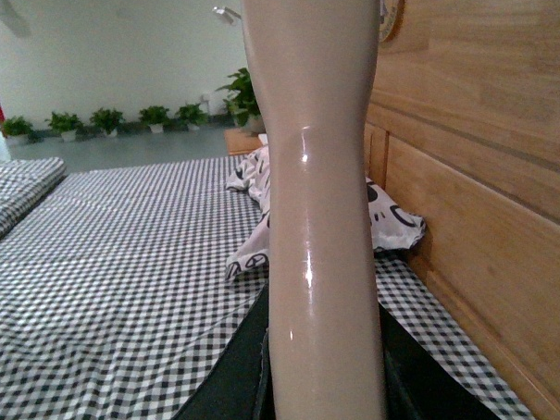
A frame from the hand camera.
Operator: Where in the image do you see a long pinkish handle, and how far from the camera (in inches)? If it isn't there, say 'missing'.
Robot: (318, 171), 3.3 inches
